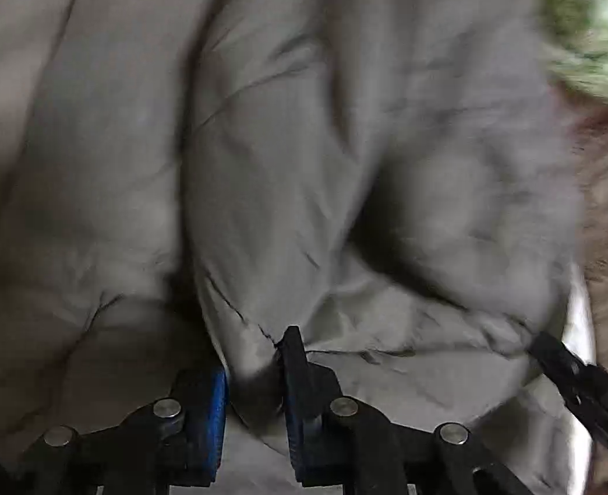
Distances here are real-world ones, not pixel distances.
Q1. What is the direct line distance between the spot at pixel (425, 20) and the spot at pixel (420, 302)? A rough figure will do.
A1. Estimated: 0.13 m.

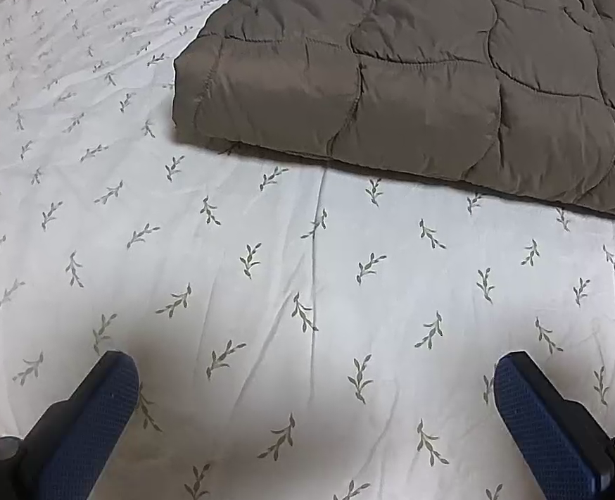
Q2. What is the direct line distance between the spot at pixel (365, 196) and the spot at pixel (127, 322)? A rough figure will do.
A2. Estimated: 0.19 m.

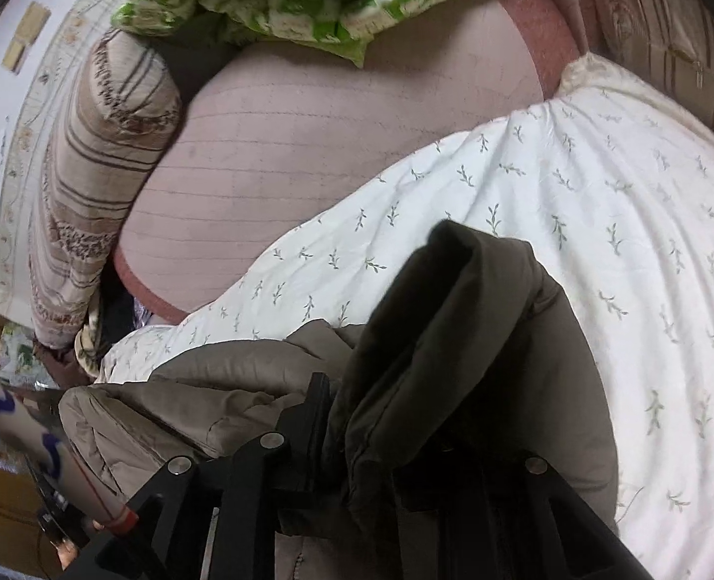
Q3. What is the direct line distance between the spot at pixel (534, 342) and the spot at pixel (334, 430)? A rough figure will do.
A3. Estimated: 0.07 m.

